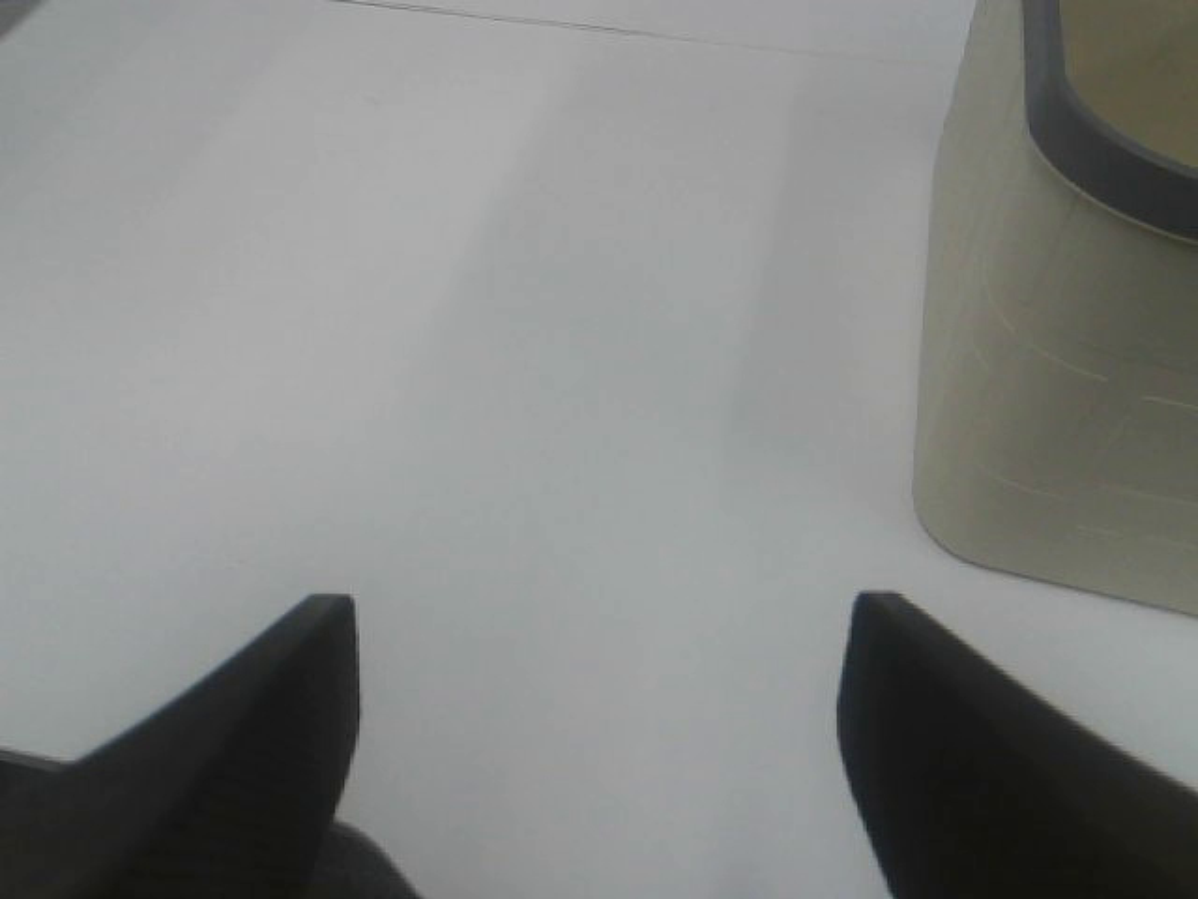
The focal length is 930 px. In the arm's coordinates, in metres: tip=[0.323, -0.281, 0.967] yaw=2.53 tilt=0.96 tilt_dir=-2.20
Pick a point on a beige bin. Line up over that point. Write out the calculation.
Beige bin: pixel (1060, 375)
Going straight down, the gripper lands: below the image
Error right in the image ≈ 0.159 m
Error up in the image ≈ 0.142 m
Image right, in the arm's axes = (cos(yaw), sin(yaw)) = (cos(2.53), sin(2.53)) = (-0.819, 0.574)
Image up, in the arm's axes = (-sin(yaw), cos(yaw)) = (-0.574, -0.819)
Move = error right × image right + error up × image up = 0.159 × (-0.819, 0.574) + 0.142 × (-0.574, -0.819) = (-0.212, -0.025) m
Target = tip + move = (0.323, -0.281) + (-0.212, -0.025) = (0.111, -0.306) m
Length of the move = √((-0.212)² + (-0.025)²) = 0.213 m
Already lined up (within 0.02 m)? 0.213 ≥ 0.02, so no
